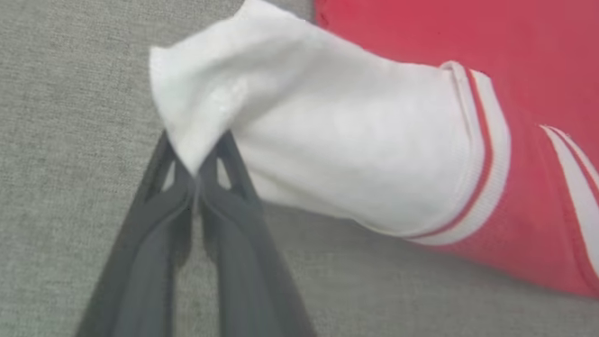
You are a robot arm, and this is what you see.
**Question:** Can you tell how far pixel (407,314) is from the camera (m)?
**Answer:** 0.197

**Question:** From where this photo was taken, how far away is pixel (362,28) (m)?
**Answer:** 0.265

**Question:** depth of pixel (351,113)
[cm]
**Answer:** 11.9

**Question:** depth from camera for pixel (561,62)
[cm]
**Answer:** 32.9

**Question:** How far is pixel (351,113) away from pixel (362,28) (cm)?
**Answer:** 16.4

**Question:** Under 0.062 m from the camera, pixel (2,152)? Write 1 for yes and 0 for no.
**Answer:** 0

